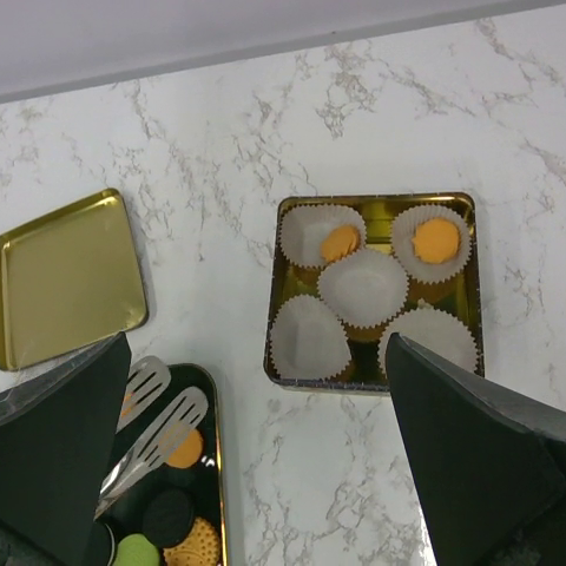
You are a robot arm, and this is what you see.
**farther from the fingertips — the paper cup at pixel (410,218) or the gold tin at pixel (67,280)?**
gold tin

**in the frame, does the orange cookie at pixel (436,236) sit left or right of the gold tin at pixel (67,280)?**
right

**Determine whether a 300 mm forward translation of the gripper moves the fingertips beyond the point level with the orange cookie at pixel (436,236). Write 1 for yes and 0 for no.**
1

